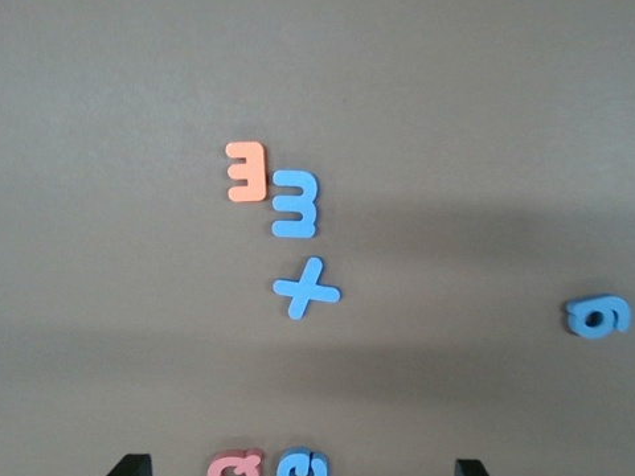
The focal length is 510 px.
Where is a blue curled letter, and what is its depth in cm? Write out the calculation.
Position in the image: (303, 468)
Opposite edges: (277, 473), (327, 473)
Span in pixels = 327 − 277 = 50 px
Real span ≈ 3.2 cm
Distance = focal length × real span ÷ span in pixels = 510 × 3.2 ÷ 50 = 32.6 cm
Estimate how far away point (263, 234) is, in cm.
29.7
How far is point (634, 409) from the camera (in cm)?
32.4
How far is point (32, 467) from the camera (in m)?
0.326
